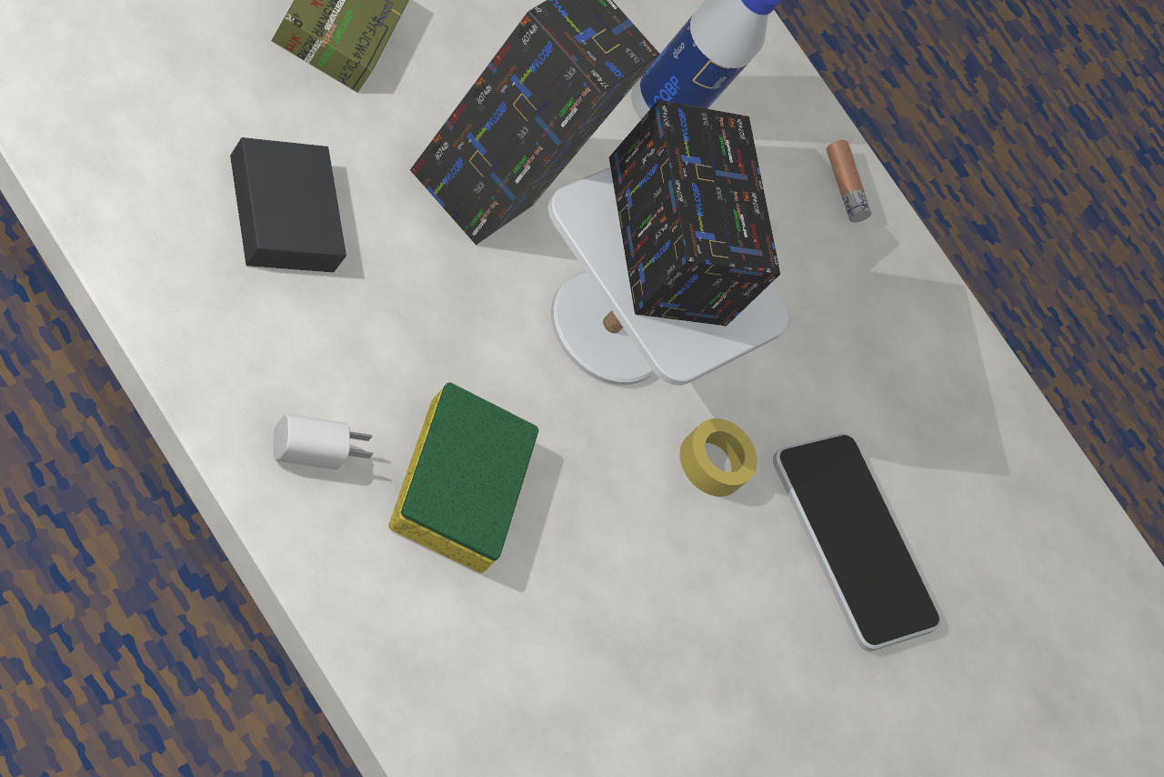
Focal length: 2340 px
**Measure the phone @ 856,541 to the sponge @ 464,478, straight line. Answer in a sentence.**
The estimated distance from the sponge @ 464,478 to the phone @ 856,541 is 0.32 meters.

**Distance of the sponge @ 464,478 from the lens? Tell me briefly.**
The depth of the sponge @ 464,478 is 1.52 meters.

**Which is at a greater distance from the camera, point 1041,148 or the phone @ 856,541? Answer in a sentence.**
Of point 1041,148 and the phone @ 856,541, the more distant from the viewpoint is point 1041,148.

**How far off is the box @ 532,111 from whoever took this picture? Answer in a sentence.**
The estimated depth of the box @ 532,111 from the camera is 1.55 meters.

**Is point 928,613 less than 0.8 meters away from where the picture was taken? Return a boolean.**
False

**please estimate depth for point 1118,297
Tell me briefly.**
In camera coordinates, point 1118,297 has a depth of 3.03 meters.

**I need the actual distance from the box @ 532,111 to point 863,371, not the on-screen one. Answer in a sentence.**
The straight-line distance between the box @ 532,111 and point 863,371 is 0.37 meters.

